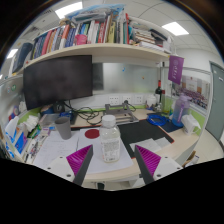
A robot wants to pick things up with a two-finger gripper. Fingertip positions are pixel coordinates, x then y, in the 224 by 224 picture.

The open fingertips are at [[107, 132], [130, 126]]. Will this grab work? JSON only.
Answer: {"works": false, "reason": "slips"}

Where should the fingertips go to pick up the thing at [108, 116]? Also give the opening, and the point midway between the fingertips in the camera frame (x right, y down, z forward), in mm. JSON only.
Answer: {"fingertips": [[97, 129], [120, 125]], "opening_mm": 72, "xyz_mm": [-9, 46, 247]}

